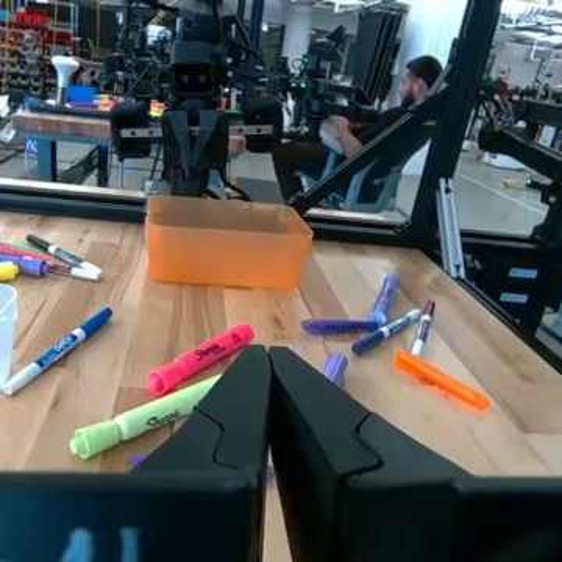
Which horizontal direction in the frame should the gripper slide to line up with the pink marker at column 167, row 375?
left

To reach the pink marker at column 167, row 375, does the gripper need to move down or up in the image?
down

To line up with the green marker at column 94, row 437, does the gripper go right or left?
left

